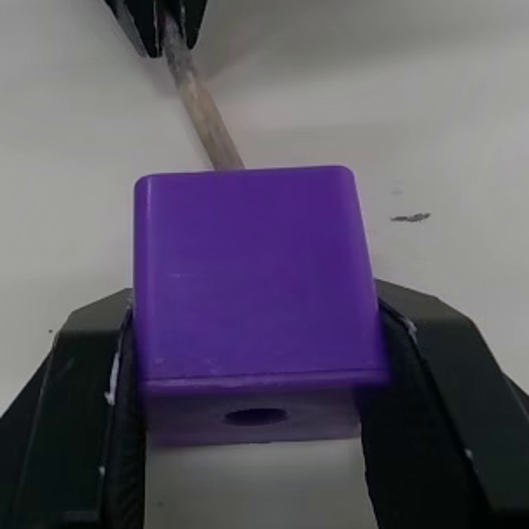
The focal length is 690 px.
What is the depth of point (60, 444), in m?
0.06
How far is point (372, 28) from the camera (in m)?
0.13
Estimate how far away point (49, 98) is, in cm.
12.4
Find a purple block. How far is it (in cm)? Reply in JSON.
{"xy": [254, 252], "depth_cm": 8.3}
